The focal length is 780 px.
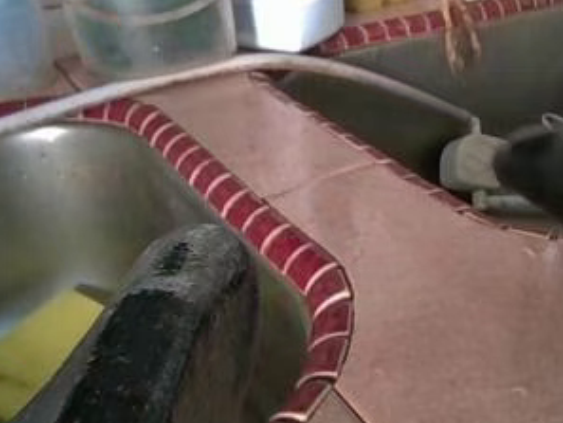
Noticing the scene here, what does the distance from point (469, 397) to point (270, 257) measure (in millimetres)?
121

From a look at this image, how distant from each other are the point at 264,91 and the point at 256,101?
0.050 ft

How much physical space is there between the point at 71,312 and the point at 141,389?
0.455 metres

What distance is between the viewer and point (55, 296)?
1.691 ft

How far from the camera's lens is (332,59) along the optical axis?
56.2cm

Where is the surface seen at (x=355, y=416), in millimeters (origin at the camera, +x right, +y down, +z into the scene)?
(22, 60, 224)

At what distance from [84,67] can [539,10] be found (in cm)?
38.4

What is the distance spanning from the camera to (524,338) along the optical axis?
245 millimetres

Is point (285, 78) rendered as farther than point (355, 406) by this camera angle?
Yes

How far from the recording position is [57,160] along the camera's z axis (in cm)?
48.2

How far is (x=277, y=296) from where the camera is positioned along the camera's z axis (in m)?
0.319

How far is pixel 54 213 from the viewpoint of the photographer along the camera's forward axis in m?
0.496

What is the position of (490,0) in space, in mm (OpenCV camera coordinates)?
(177, -178, 629)

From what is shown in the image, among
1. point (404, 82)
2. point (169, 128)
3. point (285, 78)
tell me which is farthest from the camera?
point (404, 82)

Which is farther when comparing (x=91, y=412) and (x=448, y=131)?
(x=448, y=131)

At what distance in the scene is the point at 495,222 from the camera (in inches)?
12.20

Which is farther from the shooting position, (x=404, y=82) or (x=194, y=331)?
(x=404, y=82)

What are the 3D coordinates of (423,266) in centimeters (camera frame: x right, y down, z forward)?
(5.5, 2.1, 28.8)

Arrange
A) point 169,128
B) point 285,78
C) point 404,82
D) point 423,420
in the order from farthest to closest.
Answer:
point 404,82, point 285,78, point 169,128, point 423,420

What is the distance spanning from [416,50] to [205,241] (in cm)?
52.1

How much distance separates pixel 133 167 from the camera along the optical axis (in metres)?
0.462

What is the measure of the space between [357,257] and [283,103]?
175 millimetres

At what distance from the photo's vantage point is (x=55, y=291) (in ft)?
1.694
